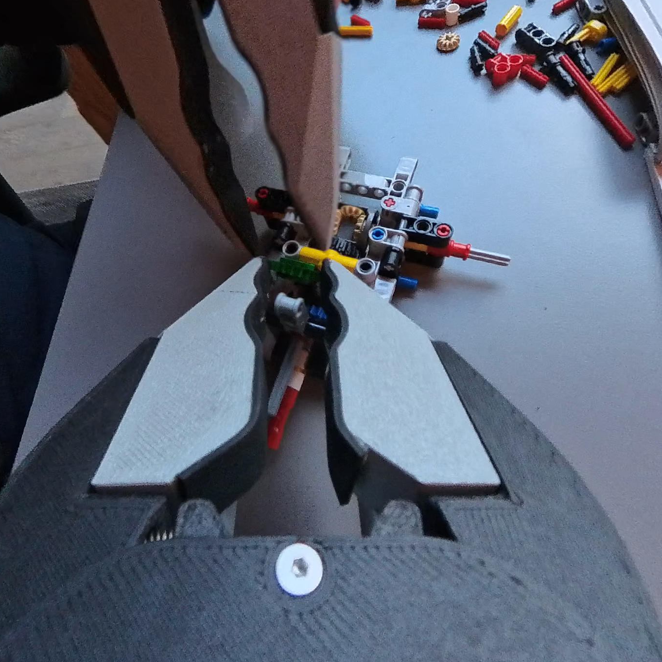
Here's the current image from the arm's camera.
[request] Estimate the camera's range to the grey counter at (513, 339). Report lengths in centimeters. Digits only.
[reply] 16.3
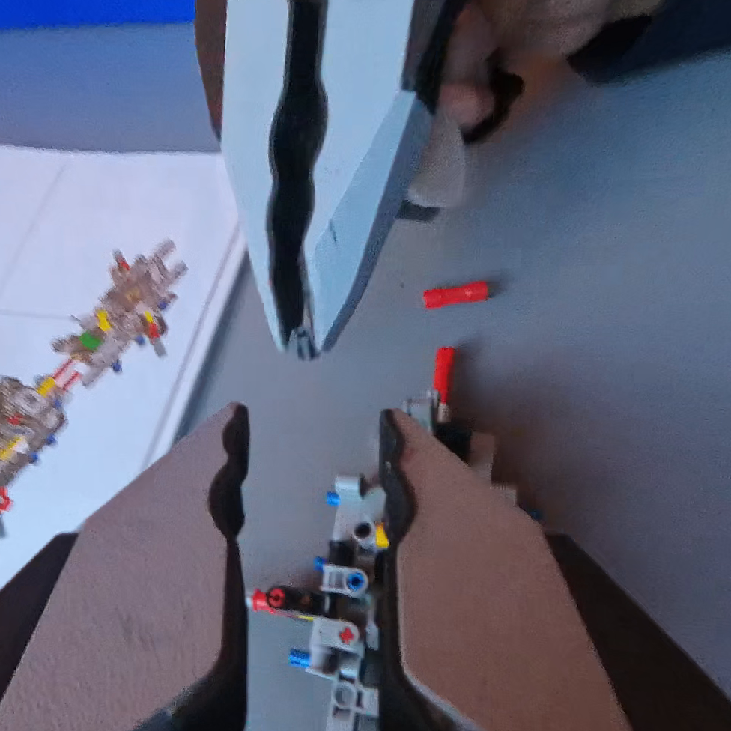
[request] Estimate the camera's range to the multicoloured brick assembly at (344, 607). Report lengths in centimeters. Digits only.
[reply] 17.5
